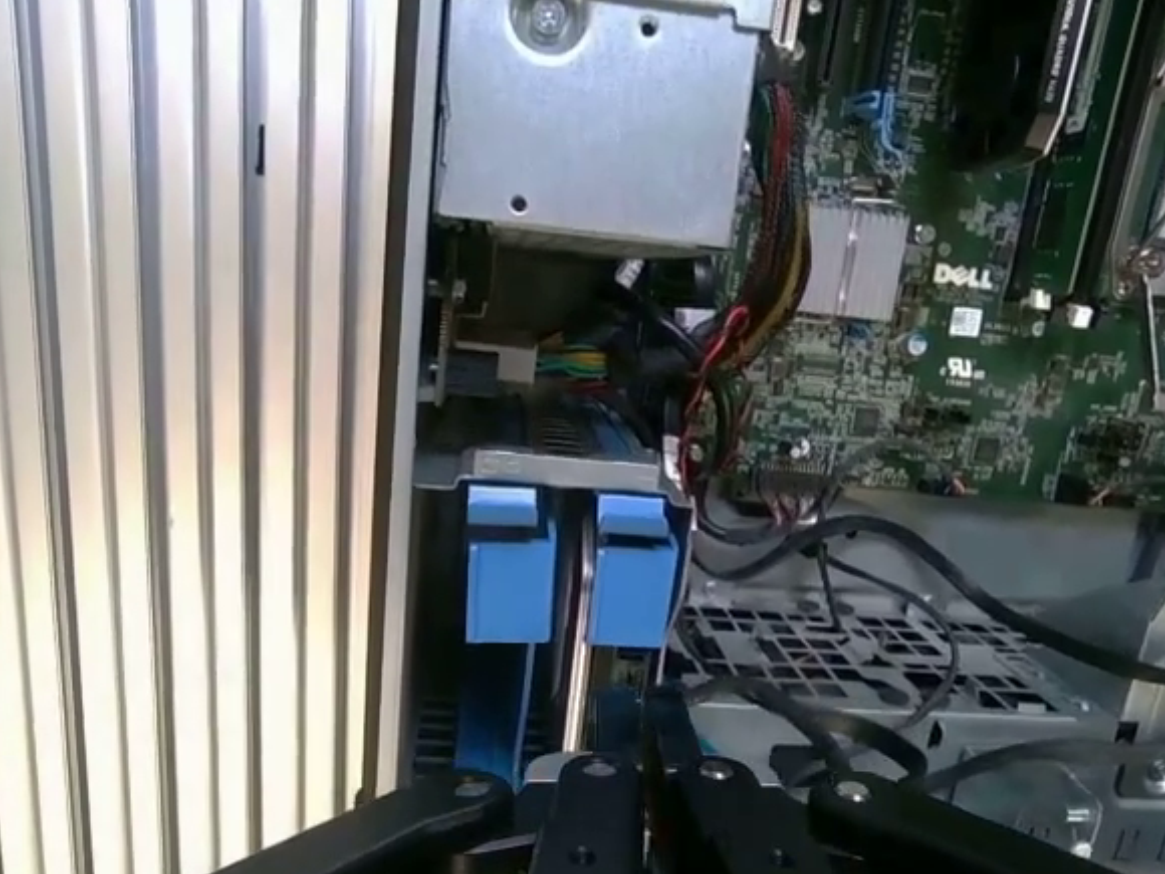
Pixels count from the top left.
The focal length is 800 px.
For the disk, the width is 20 millimetres.
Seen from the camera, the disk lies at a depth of 195 millimetres.
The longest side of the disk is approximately 39 millimetres.
